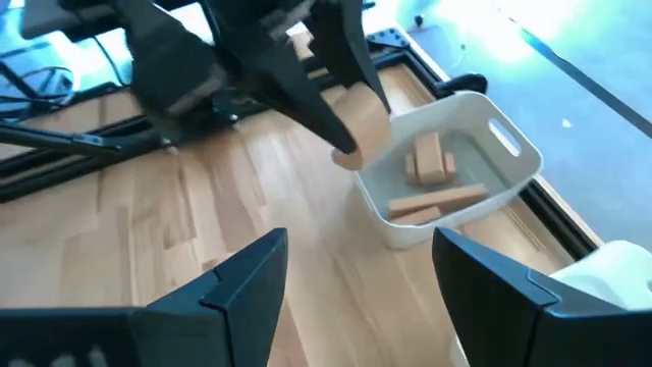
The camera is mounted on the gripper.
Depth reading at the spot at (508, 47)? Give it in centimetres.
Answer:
187.6
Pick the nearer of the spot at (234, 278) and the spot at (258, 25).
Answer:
spot at (234, 278)
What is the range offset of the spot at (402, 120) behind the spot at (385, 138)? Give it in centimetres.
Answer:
19.6
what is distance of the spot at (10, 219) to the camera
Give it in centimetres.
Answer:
47.5
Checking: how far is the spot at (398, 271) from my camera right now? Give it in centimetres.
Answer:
38.5
